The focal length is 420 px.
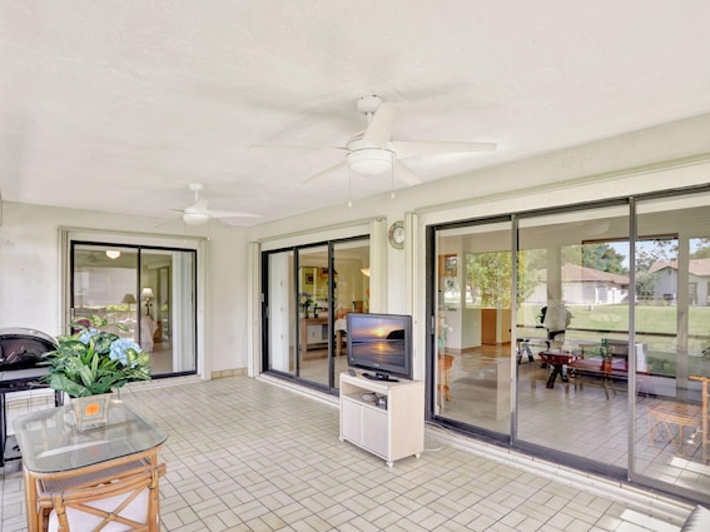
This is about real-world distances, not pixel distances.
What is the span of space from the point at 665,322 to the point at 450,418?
210 centimetres

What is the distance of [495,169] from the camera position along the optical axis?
3808mm

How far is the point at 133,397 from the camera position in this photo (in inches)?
228

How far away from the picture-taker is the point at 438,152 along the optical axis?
245cm

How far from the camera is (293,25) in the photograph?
1.72 meters

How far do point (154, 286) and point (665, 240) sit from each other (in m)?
6.49

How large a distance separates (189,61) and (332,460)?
325 centimetres

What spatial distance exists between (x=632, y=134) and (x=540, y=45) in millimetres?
1554

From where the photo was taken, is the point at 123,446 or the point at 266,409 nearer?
the point at 123,446

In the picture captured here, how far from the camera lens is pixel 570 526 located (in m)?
2.70

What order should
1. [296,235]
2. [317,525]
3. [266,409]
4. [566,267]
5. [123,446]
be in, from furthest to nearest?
[296,235] → [266,409] → [566,267] → [317,525] → [123,446]

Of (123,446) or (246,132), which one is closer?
(123,446)

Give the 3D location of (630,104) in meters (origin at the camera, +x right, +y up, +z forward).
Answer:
(1.62, 0.95, 2.53)

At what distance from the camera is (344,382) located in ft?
13.7

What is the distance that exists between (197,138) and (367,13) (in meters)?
1.82

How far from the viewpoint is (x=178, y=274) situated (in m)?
6.84

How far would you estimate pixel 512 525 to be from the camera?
2713 millimetres

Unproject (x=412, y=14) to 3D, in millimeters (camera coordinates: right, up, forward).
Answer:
(225, 991, 1665)

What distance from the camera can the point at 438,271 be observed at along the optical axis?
4.45 m

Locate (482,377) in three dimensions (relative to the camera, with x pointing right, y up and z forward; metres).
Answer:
(1.55, -1.35, 5.15)

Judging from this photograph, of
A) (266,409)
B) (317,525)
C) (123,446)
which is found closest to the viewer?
(123,446)

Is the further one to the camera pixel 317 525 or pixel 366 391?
pixel 366 391

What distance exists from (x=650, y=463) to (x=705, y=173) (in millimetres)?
2026
